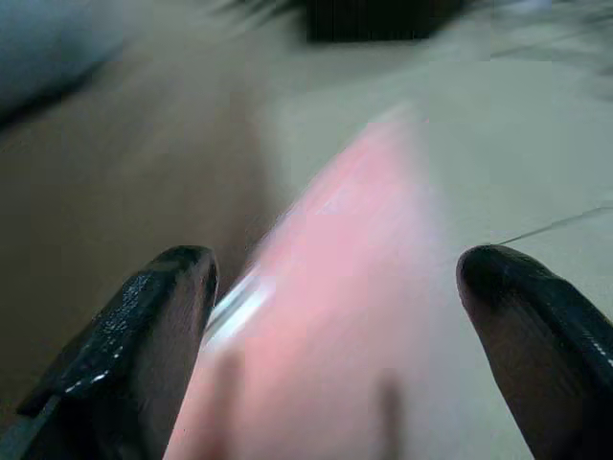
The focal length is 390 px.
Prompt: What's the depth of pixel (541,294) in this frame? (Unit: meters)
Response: 0.072 m.

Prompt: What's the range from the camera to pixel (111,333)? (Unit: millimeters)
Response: 64 mm.

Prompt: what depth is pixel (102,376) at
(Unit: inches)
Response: 2.3 in.

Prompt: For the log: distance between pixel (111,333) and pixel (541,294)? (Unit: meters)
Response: 0.075 m.

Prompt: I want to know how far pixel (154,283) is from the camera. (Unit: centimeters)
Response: 7.6 cm.

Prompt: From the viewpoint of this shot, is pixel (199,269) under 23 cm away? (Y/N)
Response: Y.

